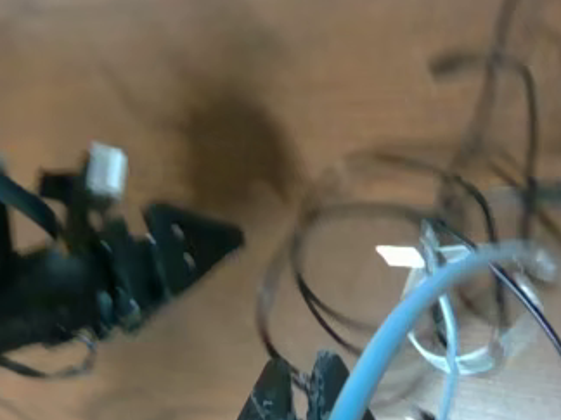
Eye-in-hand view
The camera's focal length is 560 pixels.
- depth at pixel <402, 56>: 0.428m
- pixel <196, 113> depth value: 0.534m
- distance between pixel <196, 113> and pixel <58, 296>: 0.243m
- pixel <402, 56> to pixel <336, 412> straight line: 0.393m
- depth at pixel <58, 296>: 0.349m
- 3D dist pixel <40, 35> to pixel <548, 61>: 0.567m
- pixel <63, 407> range from camera: 0.598m
- depth reading for pixel <548, 61>: 0.372m
